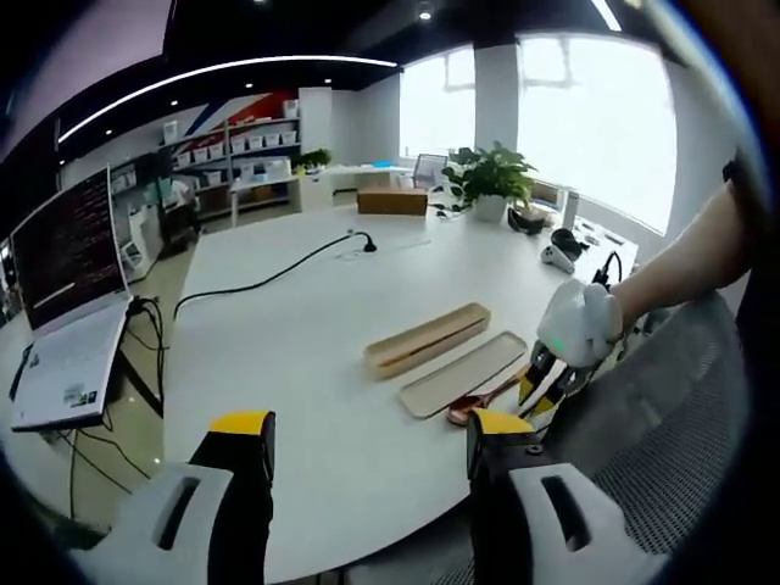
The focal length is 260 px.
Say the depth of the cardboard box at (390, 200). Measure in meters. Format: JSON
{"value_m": 1.011}
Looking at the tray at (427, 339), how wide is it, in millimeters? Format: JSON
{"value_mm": 55}
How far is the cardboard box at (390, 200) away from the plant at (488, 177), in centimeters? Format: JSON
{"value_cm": 41.8}
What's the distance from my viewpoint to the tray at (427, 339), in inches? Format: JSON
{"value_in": 15.6}
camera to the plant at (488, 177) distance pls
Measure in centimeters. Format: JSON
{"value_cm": 91.4}
